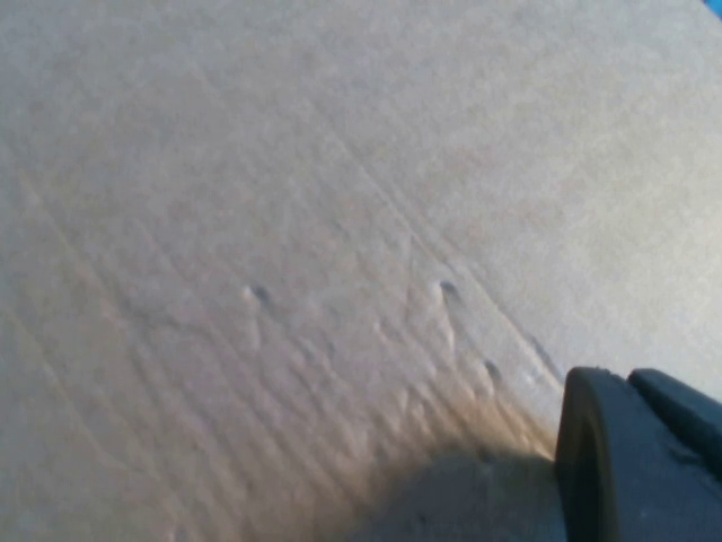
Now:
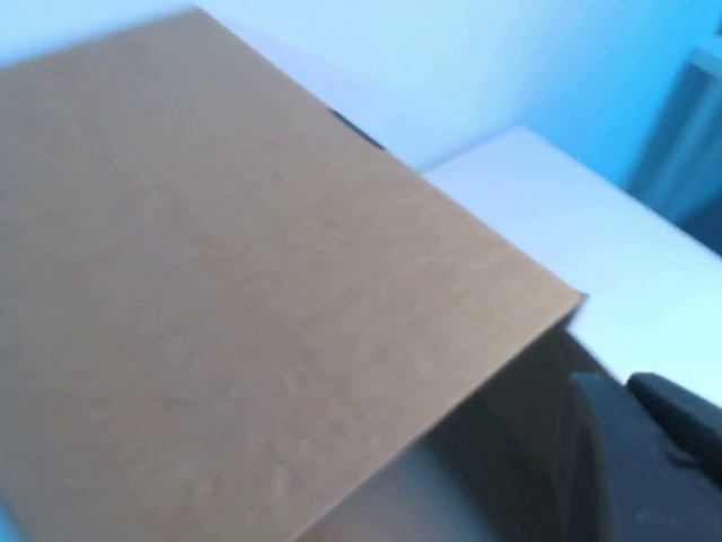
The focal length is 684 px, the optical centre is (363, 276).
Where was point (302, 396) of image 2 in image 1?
[444, 396]
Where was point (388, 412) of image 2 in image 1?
hidden
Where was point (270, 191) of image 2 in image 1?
out of view
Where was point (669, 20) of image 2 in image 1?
out of view
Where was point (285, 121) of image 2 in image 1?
out of view
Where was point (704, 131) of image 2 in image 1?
out of view
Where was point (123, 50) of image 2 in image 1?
out of view
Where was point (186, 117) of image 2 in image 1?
out of view
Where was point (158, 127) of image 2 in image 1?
out of view
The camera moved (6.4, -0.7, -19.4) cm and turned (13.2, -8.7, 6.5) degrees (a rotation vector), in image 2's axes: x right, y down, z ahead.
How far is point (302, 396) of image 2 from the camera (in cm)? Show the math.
In image 1: (444, 396)
Lens distortion: small
Corrected for the turn = (444, 396) rotated by (-13.2, 8.7, -6.5) degrees = (586, 558)
Shift in x = 586 - 302 = 284 px
Pixels from centre = 586 - 363 = 223 px
Depth = (focal length · move right - pixels from centre · move ahead) / shift = (684 · 6.4 - 223 · (-19.4)) / 284 = (4377.6 - (-4326.2)) / 284 = 8703.8 / 284 = 30.6 cm
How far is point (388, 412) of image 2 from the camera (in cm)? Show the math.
In image 1: hidden, so can't triangulate
Depth by eye ≈ 30.6 cm
